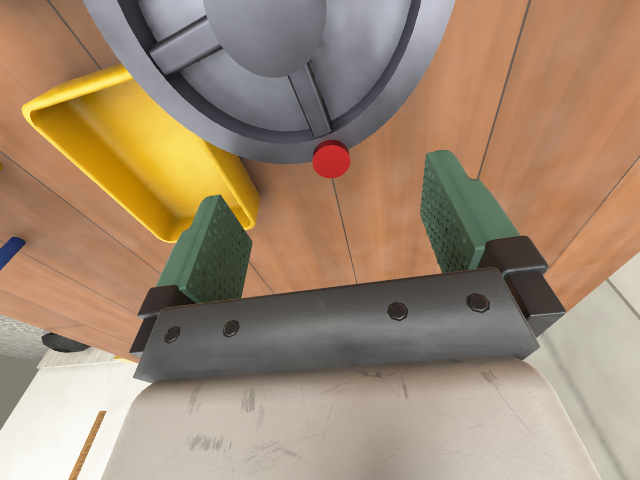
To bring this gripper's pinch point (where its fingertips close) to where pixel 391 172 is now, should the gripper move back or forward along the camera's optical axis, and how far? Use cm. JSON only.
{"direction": "forward", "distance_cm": 8.1}

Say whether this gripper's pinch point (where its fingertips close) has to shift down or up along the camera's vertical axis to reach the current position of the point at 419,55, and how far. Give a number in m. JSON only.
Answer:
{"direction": "up", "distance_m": 0.050}

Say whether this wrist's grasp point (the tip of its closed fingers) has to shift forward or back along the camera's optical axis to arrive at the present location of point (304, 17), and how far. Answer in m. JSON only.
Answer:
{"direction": "back", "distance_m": 0.053}

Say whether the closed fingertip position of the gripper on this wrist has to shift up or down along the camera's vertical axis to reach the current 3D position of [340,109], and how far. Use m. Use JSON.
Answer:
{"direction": "up", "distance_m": 0.043}

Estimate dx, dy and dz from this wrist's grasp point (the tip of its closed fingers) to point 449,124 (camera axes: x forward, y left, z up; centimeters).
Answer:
(5.1, -8.9, 6.4)

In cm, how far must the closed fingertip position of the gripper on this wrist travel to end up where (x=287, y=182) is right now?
9.8

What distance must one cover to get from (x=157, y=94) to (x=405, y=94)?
10.1cm

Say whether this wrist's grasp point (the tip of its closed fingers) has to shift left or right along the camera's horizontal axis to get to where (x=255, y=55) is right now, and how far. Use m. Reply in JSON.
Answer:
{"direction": "left", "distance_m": 0.024}

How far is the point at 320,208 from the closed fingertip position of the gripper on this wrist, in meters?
0.112

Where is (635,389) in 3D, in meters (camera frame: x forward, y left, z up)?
(1.386, -1.710, -0.810)

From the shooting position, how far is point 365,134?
4.61 inches

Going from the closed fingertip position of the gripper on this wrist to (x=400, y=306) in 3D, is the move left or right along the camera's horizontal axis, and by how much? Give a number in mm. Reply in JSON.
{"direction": "right", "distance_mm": 17}

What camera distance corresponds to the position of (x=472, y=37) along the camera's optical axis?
14.3cm

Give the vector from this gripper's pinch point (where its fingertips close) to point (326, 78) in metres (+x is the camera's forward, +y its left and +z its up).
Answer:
(-0.020, 0.000, 0.052)

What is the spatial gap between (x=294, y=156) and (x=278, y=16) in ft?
0.181

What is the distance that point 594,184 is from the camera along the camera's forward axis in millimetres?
222

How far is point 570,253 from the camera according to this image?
0.299 m

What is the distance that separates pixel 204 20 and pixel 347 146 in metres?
0.070

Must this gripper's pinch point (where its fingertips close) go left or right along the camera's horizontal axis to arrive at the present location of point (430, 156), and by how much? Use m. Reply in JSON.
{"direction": "right", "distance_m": 0.043}

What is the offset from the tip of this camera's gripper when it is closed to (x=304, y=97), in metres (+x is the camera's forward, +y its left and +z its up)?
(-0.024, 0.009, 0.041)
